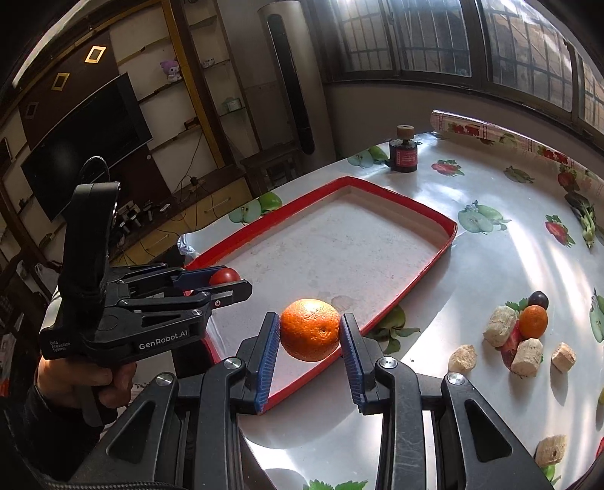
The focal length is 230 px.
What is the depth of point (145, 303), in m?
0.13
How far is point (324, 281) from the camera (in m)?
0.26
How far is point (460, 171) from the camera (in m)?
0.38
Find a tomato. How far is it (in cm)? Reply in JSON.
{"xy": [225, 276], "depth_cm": 19.8}
